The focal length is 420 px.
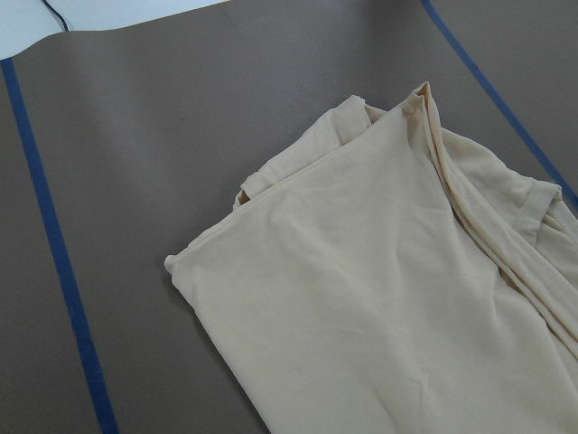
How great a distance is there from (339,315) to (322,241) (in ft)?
0.19

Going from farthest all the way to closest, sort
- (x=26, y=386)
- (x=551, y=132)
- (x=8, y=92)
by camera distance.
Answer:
(x=551, y=132)
(x=8, y=92)
(x=26, y=386)

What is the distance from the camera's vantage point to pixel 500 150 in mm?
373

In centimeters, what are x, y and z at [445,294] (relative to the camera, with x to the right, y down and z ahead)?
(11.7, 5.6, 31.6)

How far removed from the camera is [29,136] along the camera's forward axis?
0.34 meters

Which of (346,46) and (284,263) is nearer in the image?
(284,263)

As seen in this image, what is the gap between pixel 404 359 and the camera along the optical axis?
11.59 inches

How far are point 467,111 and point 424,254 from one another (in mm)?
152

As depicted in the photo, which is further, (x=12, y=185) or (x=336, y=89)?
(x=336, y=89)

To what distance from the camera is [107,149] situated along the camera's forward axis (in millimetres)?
338

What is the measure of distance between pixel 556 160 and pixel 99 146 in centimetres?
39.3

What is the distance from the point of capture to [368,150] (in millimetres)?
359

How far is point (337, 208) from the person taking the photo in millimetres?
335

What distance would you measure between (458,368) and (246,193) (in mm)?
202

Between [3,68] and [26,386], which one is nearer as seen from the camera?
[26,386]

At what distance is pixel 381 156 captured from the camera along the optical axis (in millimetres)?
358

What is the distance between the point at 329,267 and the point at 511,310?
0.462 ft

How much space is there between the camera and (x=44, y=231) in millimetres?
307

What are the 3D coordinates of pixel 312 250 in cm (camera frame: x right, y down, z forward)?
(1.7, 2.4, 32.0)

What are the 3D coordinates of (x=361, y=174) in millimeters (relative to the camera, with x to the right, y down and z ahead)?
(60, -38, 349)

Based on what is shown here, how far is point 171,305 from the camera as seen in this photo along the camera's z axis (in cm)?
29.5

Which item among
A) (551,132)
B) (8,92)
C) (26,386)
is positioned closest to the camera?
(26,386)

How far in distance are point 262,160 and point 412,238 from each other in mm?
136
